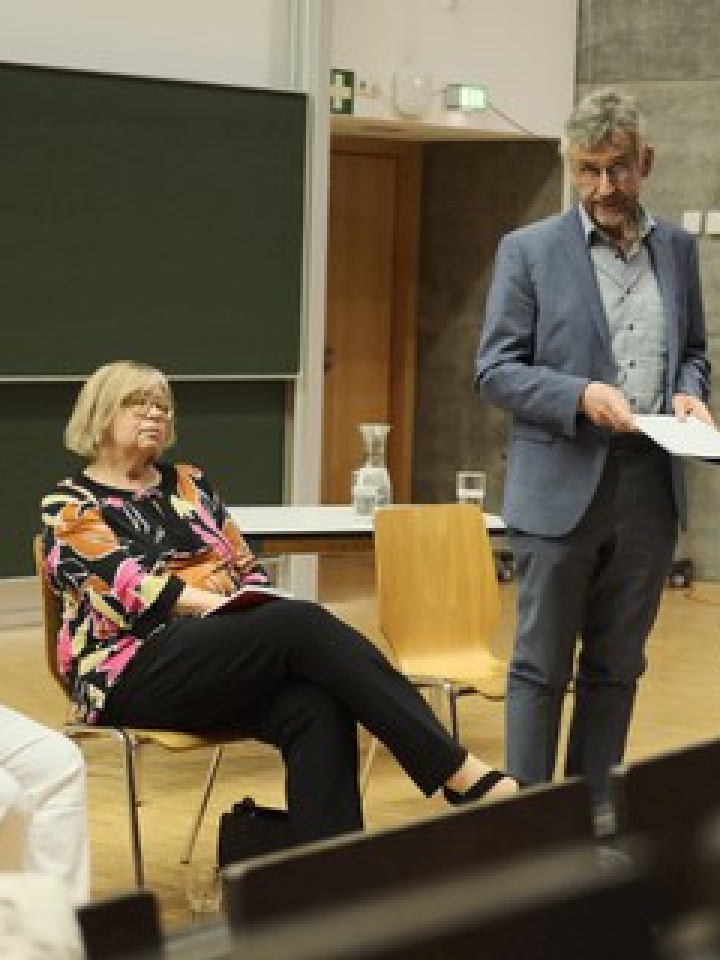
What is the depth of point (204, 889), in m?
4.877
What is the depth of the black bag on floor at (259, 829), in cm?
465.0
